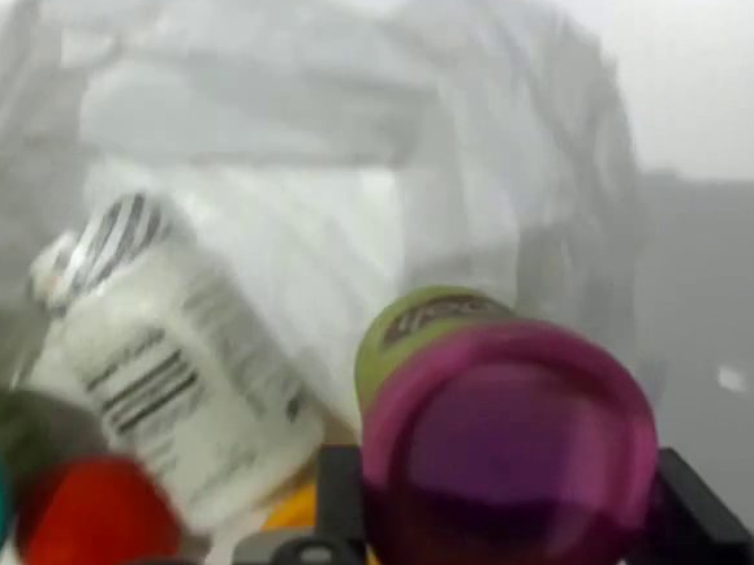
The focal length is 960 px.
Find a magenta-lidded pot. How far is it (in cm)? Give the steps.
Location: (512, 475)
Edges: (360, 461), (657, 443)
Size in the image = √((657 - 360)² + (461 - 443)²) = 298 px
Real size ≈ 4.8 cm
Depth = focal length × real size / size in the image = 960 × 4.8 / 298 = 15.5 cm
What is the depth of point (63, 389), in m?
0.285
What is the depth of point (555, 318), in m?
0.268
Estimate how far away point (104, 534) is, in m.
0.254
